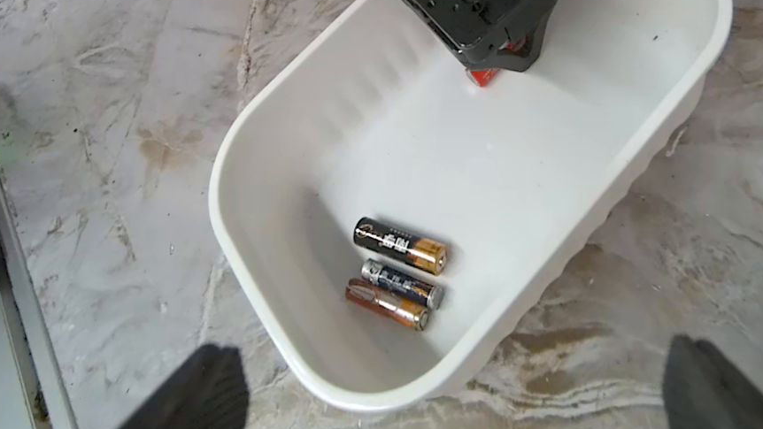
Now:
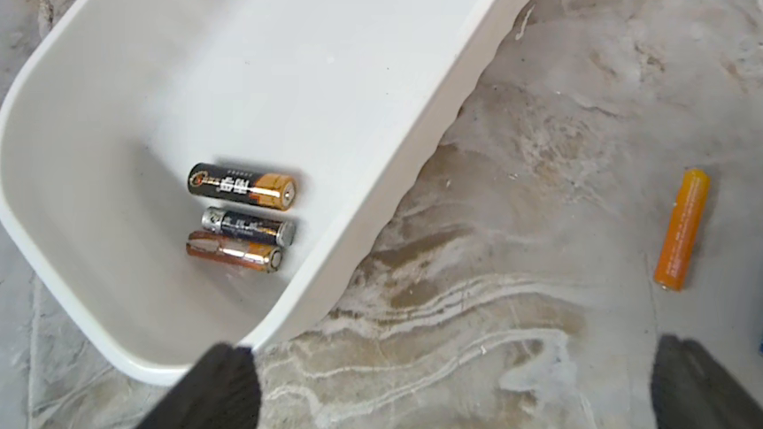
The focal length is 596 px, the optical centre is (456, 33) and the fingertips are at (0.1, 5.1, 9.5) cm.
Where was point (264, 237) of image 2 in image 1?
[415, 296]
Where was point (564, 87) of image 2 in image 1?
[712, 210]
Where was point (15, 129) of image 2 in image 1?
[232, 158]
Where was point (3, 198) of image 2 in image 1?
[220, 218]
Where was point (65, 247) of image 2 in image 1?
[262, 271]
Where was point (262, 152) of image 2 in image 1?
[420, 218]
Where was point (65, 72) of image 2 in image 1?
[274, 117]
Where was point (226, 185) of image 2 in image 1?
[387, 241]
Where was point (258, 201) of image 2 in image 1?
[414, 262]
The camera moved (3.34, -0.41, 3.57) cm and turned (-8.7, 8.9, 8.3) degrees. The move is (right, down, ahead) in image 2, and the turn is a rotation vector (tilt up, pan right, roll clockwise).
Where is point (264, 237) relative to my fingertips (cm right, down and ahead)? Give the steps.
Same point in image 1: (415, 296)
Lens distortion: small
Corrected for the turn = (415, 296) rotated by (8.7, -8.9, -8.3) degrees = (356, 207)
Disparity in x = 356 - 264 = 92 px
Pixels from centre = 356 - 456 = -100 px
Depth = (focal length * move right - pixels from centre * move ahead) / disparity = (596 * 3.34 - (-100) * 3.57) / 92 = (1990.64 - (-357)) / 92 = 2347.64 / 92 = 25.5 cm
Right of the camera: about -8.2 cm
Down from the camera: about 8.2 cm
Offset = (right, down, depth) - fingertips = (-8.2, 8.2, 25.5) - (0.1, 5.1, 9.5) = (-8.3, 3.1, 16.0) cm
If I closed now, would that point be between the fingertips? no
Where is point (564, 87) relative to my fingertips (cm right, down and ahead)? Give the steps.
Same point in image 1: (712, 210)
Lens distortion: small
Corrected for the turn = (712, 210) rotated by (8.7, -8.9, -8.3) degrees = (618, 80)
Disparity in x = 618 - 564 = 54 px
Pixels from centre = 618 - 456 = 162 px
Depth = (focal length * move right - pixels from centre * move ahead) / disparity = (596 * 3.34 - 162 * 3.57) / 54 = (1990.64 - 578.34) / 54 = 1412.3 / 54 = 26.2 cm
Right of the camera: about 4.7 cm
Down from the camera: about 2.2 cm
Offset = (right, down, depth) - fingertips = (4.7, 2.2, 26.2) - (0.1, 5.1, 9.5) = (4.6, -2.9, 16.7) cm
If I closed now, would that point be between the fingertips? no
